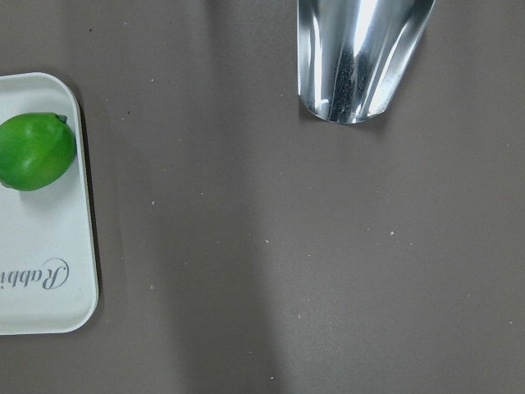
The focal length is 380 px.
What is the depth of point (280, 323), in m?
0.329
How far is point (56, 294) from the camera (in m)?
0.341
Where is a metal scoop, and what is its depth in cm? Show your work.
Location: (362, 58)
Edges: (297, 62), (409, 62)
Apparent size = 409 - 297 = 112 px
Real size ≈ 8.3 cm
Depth = focal length × real size / apparent size = 380 × 8.3 / 112 = 28.2 cm
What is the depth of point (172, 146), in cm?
32.4
